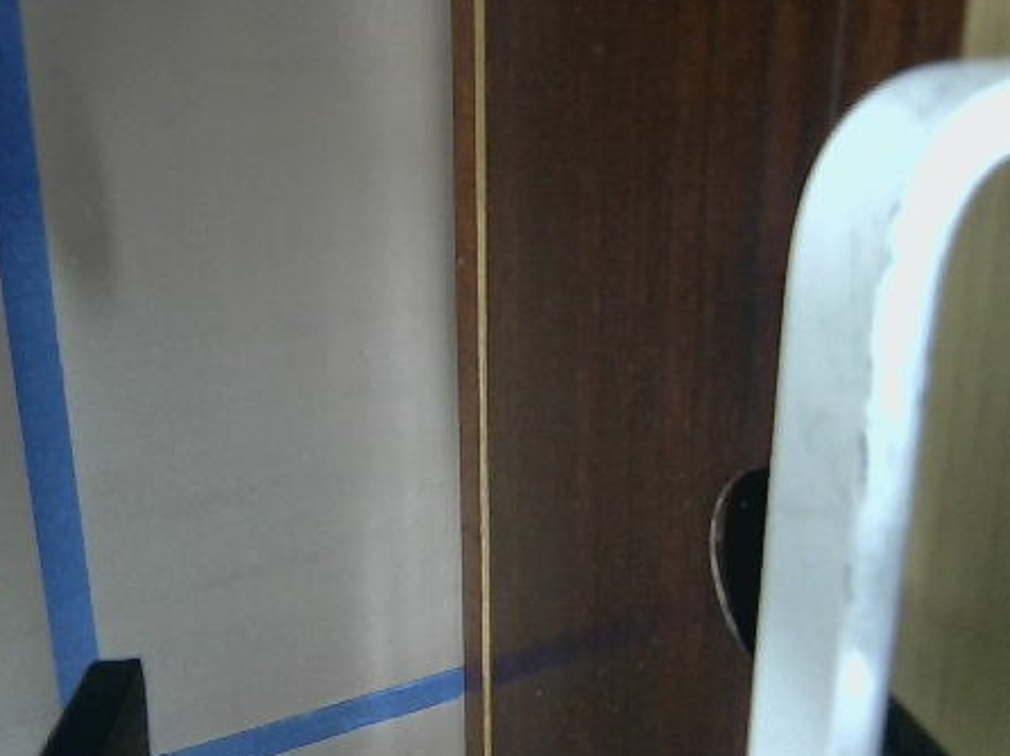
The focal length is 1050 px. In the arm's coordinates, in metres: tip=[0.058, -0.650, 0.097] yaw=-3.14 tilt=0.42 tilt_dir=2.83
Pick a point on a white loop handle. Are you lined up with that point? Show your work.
White loop handle: pixel (861, 431)
Going straight down, the gripper lands at: (264, 451)
Error right in the image ≈ 0.025 m
Error up in the image ≈ 0.052 m
Image right, in the arm's axes = (cos(yaw), sin(yaw)) = (cos(-3.14), sin(-3.14)) = (-1.000, -0.002)
Image up, in the arm's axes = (-sin(yaw), cos(yaw)) = (0.002, -1.000)
Move = error right × image right + error up × image up = 0.025 × (-1.000, -0.002) + 0.052 × (0.002, -1.000) = (-0.025, -0.052) m
New position = tip + move = (0.058, -0.650) + (-0.025, -0.052) = (0.033, -0.702) m
Distance to move = √((-0.025)² + (-0.052)²) = 0.058 m
Lined up (within 0.02 m)? 0.058 ≥ 0.02, so no
